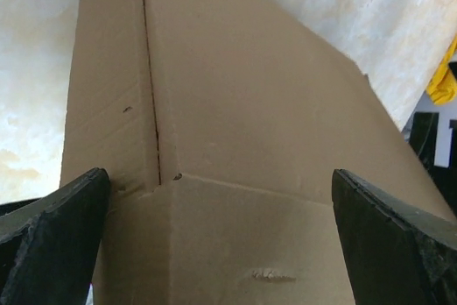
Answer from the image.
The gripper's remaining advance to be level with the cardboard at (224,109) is 0.03m.
